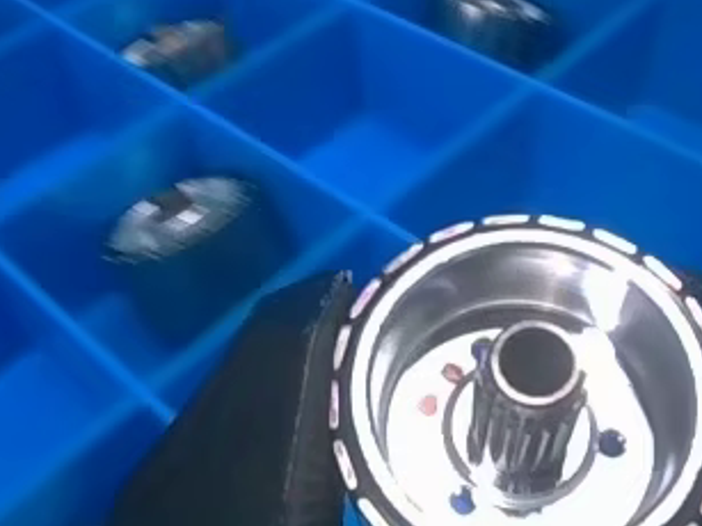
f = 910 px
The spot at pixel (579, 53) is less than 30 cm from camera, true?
Yes.

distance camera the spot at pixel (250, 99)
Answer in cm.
21.7 cm.

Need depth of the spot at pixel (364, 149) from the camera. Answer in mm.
234 mm.

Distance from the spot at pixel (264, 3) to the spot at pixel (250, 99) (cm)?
4.6 cm.

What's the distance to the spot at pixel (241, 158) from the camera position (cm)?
20.0 cm.

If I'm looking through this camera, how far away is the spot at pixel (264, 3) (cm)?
24.9 cm.

